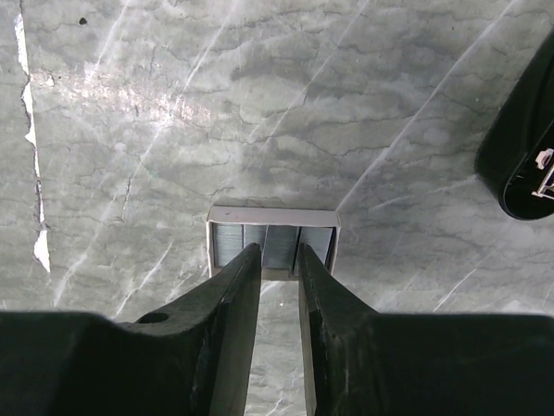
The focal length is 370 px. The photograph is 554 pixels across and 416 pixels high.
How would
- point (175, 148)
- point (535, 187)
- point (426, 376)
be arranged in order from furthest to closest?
point (175, 148), point (535, 187), point (426, 376)

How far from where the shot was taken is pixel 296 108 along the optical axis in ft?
0.45

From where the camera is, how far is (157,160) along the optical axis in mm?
147

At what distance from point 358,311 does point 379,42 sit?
93 mm

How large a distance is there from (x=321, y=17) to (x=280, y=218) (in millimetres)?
75

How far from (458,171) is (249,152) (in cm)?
8.6

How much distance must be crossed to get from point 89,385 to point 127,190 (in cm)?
12.5

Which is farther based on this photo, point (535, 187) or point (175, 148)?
point (175, 148)

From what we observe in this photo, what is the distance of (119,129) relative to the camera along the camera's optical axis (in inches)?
5.55

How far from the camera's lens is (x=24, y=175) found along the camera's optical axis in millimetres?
151

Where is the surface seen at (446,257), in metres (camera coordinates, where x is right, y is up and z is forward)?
(0.080, -0.023, 0.167)

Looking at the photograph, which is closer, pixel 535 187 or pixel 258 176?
pixel 535 187

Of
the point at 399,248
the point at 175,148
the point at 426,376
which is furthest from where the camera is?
the point at 399,248

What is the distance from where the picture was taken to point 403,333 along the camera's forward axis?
3.2 cm

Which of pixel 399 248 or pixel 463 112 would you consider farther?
pixel 399 248

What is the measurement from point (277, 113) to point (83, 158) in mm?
79

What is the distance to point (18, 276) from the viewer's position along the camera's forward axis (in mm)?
177

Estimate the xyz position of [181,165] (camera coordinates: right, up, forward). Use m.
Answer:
(-0.038, 0.017, 0.148)

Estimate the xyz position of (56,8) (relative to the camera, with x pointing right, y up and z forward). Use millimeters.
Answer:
(-73, 66, 122)

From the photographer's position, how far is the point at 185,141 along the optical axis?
0.14 metres

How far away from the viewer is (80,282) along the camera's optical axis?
0.583ft

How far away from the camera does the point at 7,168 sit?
15.0 cm

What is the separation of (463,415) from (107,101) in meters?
0.14
